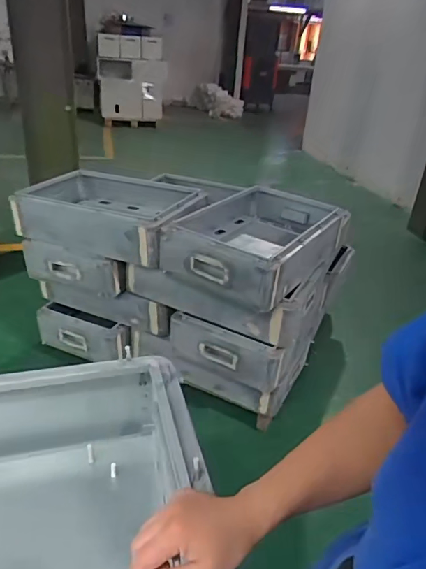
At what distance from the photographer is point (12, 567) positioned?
1.622 feet

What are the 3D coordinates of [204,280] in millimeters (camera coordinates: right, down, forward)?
(-26, -12, 1338)

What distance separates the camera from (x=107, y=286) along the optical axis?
1.598 meters

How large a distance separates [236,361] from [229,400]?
26.9 cm

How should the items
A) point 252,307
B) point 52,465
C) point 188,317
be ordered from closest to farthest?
point 52,465 < point 252,307 < point 188,317

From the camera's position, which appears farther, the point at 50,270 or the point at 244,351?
the point at 50,270

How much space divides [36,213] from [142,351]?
0.647 meters

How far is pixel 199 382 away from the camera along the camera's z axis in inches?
64.66

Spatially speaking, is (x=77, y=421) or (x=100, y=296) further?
(x=100, y=296)

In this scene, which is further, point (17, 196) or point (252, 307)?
point (17, 196)

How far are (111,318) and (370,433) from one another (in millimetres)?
1431

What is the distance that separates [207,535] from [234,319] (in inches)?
44.23

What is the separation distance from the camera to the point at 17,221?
5.368 feet

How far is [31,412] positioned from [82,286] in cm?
103.1

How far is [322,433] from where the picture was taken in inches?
16.67

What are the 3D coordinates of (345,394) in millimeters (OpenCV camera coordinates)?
(548, 455, 1834)

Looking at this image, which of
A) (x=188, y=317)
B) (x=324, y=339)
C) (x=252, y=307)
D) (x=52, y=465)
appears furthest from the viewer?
(x=324, y=339)

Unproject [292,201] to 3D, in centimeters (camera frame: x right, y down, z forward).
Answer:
(33.1, -34.2, 183.3)

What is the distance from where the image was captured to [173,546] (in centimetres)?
34.9

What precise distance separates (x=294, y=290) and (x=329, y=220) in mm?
304

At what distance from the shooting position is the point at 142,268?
1.523m

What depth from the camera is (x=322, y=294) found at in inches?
69.99

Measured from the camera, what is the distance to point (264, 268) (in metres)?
1.236
